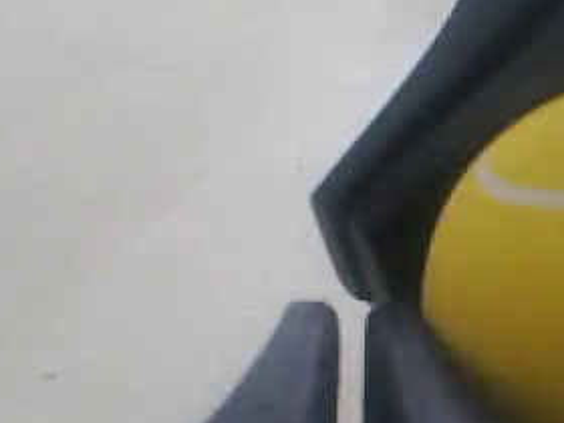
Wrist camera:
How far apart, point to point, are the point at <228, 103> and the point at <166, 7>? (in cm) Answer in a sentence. Measured in 3D, the distance from the point at <228, 103> to the point at <166, 7> is 15.2 centimetres.
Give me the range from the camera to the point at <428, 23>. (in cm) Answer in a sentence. Measured from the camera, the point at <428, 23> is 66.9 centimetres away.
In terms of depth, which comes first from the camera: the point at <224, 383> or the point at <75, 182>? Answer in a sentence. Comparing the point at <224, 383> and the point at <75, 182>, the smaller distance from the camera belongs to the point at <224, 383>.
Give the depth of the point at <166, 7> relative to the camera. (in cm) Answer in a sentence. From the lens, the point at <166, 7> is about 66.6 centimetres away.
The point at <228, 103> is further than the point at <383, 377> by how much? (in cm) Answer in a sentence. The point at <228, 103> sits deeper in the scene than the point at <383, 377>, by 44.8 centimetres.
